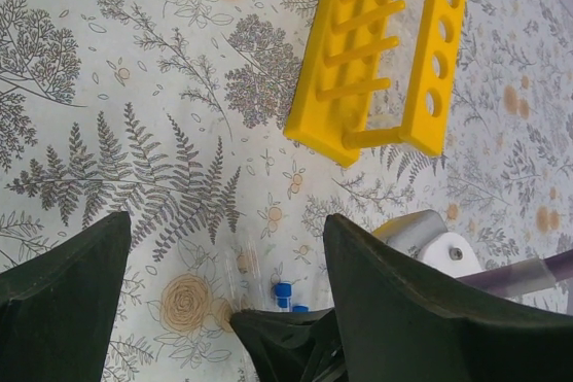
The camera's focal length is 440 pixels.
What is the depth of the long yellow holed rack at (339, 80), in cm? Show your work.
Real size ~ 11.6 cm
Edges: (312, 25), (457, 49)
Apparent size = sqrt((457 - 312)**2 + (49 - 25)**2) = 147 px
Depth = focal length * real size / apparent size = 440 * 11.6 / 147 = 34.7 cm
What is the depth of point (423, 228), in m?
0.187
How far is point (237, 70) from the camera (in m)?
0.338
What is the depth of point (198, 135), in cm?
31.6
